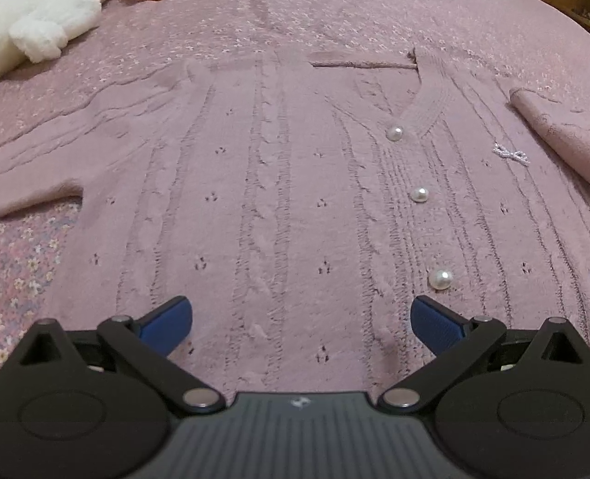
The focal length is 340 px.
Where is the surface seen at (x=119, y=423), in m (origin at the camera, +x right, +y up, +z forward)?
(-0.032, -0.034, 0.049)

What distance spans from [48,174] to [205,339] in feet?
0.70

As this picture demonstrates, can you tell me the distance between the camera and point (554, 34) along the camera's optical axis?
0.55 m

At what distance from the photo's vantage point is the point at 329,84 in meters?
0.31

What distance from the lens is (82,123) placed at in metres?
0.28

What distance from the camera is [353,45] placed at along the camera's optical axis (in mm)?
380

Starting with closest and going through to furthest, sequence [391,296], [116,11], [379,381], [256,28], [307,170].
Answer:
[379,381] → [391,296] → [307,170] → [256,28] → [116,11]

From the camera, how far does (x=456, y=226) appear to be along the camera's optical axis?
0.21 metres

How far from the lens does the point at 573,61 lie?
0.45m

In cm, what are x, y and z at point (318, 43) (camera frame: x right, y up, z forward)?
(2.9, 24.8, 38.2)

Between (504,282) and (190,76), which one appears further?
(190,76)

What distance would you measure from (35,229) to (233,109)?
0.19 meters

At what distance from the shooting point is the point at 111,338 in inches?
3.13

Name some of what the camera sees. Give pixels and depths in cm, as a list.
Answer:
- bedspread [343, 1]: 49.0 cm
- pink cardigan [278, 190]: 22.3 cm

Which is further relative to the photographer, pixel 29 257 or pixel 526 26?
pixel 526 26

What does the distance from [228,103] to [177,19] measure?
31.1 centimetres

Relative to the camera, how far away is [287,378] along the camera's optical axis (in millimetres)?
158

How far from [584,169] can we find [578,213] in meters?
0.06
